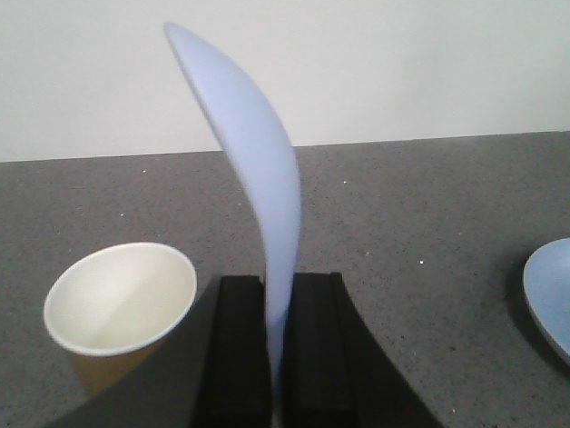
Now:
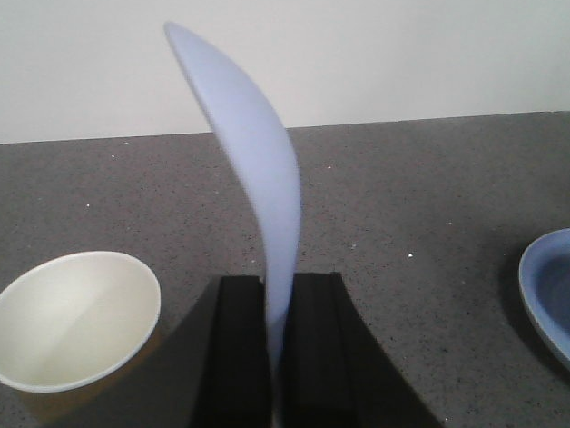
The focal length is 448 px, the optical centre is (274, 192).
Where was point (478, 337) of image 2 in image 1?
[485, 337]
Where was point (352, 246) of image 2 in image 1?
[366, 254]
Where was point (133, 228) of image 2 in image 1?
[163, 235]
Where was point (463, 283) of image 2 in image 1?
[471, 288]
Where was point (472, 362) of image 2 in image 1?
[479, 358]
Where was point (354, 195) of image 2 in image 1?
[368, 208]
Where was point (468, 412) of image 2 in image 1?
[475, 403]
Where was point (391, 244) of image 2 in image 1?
[403, 252]
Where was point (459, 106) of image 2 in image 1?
[470, 126]
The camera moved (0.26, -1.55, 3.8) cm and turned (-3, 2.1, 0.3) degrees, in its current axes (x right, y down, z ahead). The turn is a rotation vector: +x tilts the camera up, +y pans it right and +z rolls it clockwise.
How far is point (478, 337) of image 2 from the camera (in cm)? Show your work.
Match in image 1: (485, 337)
Lens distortion: small
Corrected for the turn = (485, 337) rotated by (3, -2.1, -0.3) degrees = (463, 308)
Disparity in y = 308 - 337 = -29 px
Pixels from centre = 308 - 192 = 116 px
Depth = (focal length * move down - pixels from centre * move ahead) / disparity = (448 * (-1.55) - 116 * 3.8) / (-29) = (-694.4 - 440.8) / (-29) = -1135.2 / (-29) = 39.1 cm
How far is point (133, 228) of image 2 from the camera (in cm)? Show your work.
Match in image 1: (163, 235)
Lens distortion: small
Corrected for the turn = (163, 235) rotated by (3, -2.1, -0.3) degrees = (146, 212)
Disparity in y = 212 - 228 = -16 px
Pixels from centre = 212 - 192 = 20 px
Depth = (focal length * move down - pixels from centre * move ahead) / disparity = (448 * (-1.55) - 20 * 3.8) / (-16) = (-694.4 - 76) / (-16) = -770.4 / (-16) = 48.1 cm
